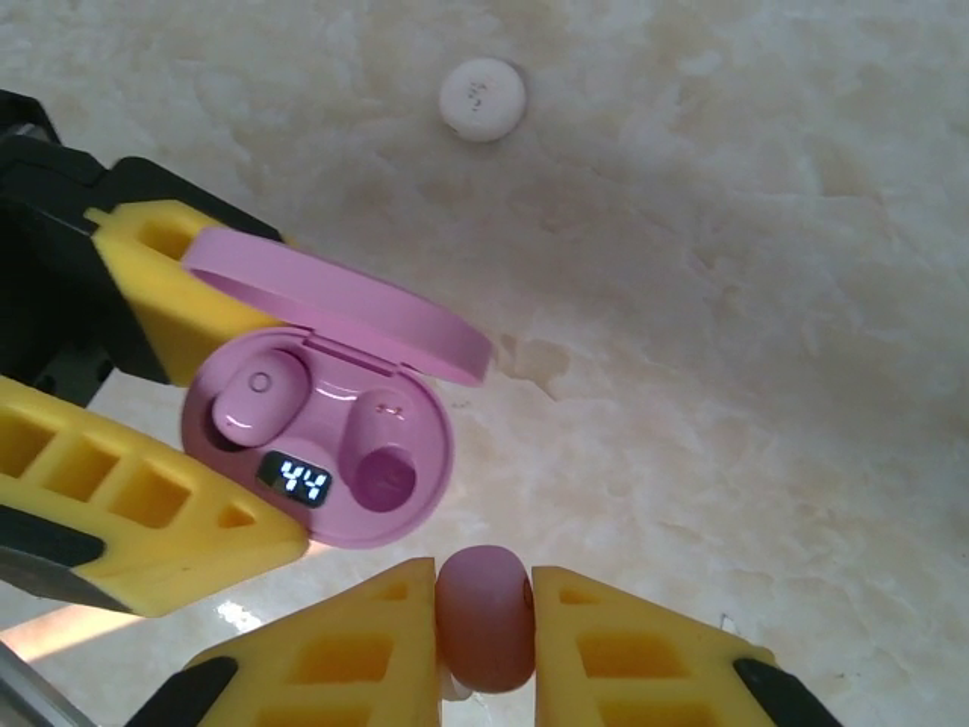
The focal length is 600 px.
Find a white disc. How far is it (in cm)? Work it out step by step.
Location: (485, 100)
Edges: (438, 99), (526, 99)
Size in pixels = 526 - 438 = 88 px
True size ≈ 5.0 cm
Distance from the camera = focal length * true size / size in pixels = 600 * 5.0 / 88 = 34.1 cm
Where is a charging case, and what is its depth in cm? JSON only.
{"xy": [318, 455], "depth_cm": 12.2}
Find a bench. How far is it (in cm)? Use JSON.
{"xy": [757, 303], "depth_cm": 31.3}
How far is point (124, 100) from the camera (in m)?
0.386
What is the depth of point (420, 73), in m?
0.366
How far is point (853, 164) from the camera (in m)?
0.324
